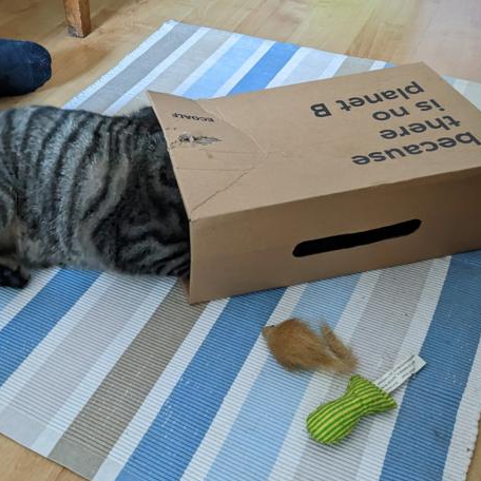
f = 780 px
Along the camera's viewing axis, the cardboard box at pixel (335, 177) is 0.627 m out.
The cat at pixel (10, 208) is at a depth of 0.725 m.
The camera depth at the green knitted cat toy at pixel (359, 402) is 0.608 m.
